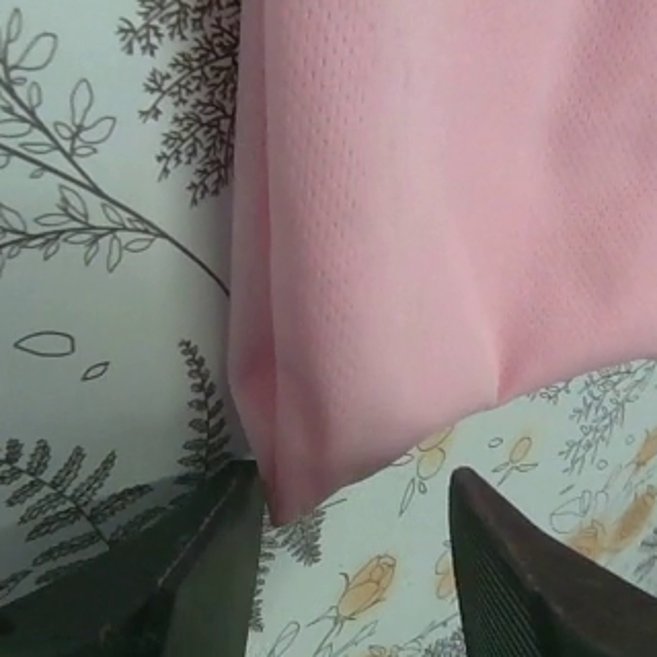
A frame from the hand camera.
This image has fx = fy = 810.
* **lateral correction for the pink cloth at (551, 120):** 0.037 m right
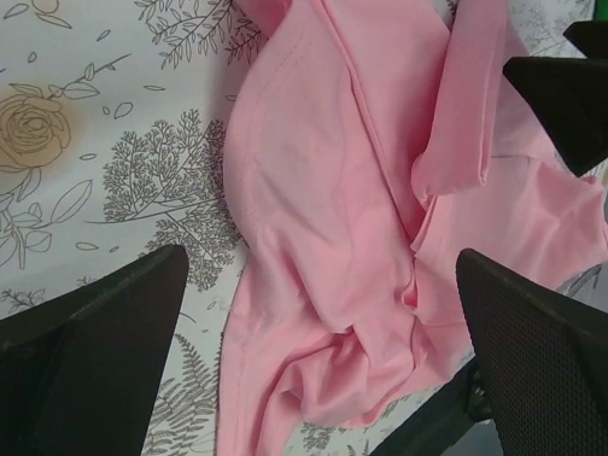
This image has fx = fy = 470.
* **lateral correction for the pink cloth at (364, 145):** 0.026 m right
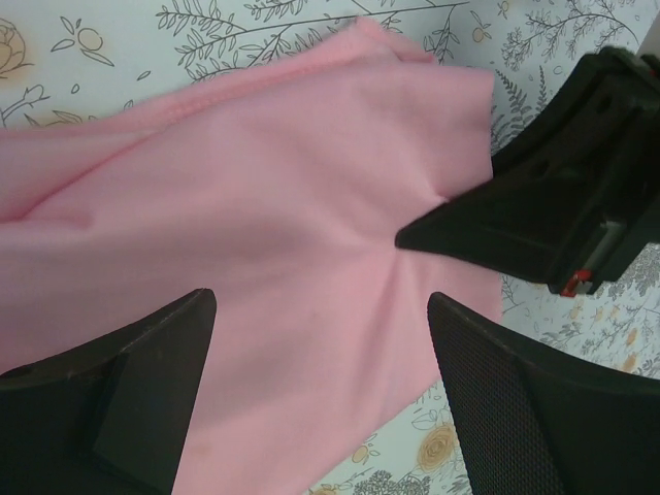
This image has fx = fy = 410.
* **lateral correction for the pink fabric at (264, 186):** 0.025 m left
